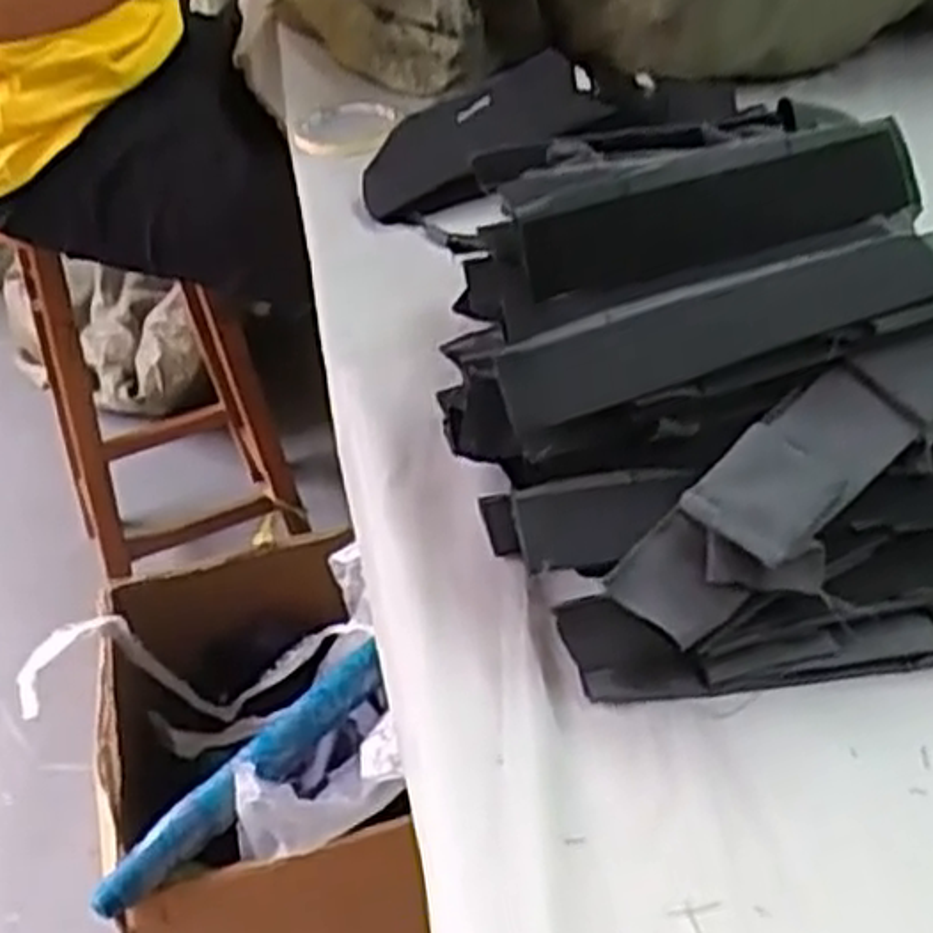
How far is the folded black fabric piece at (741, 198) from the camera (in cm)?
55.8
